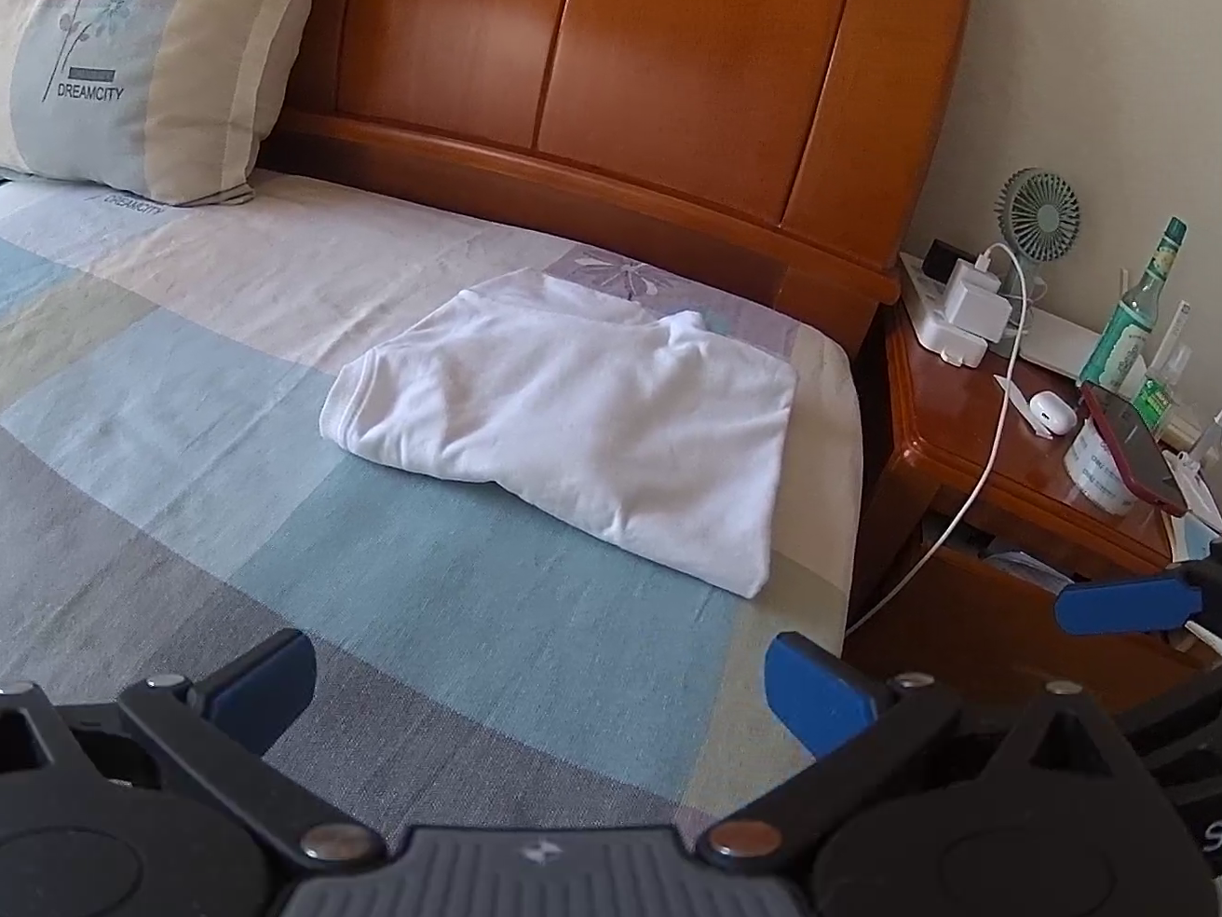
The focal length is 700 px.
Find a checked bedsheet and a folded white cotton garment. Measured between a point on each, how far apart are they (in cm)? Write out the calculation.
Checked bedsheet: at (84, 423), depth ≈ 37.5 cm
Folded white cotton garment: at (568, 414), depth ≈ 40.0 cm
Gap in the image plane ≈ 30.9 cm
Depth gap = 40.0 − 37.5 = 2.5 cm
Straight-line distance = √(gap in the image plane² + depth gap²) = √(30.9² + 2.5²) = 31.0 cm
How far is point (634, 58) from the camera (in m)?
0.571
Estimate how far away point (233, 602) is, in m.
0.305
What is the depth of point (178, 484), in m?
0.354
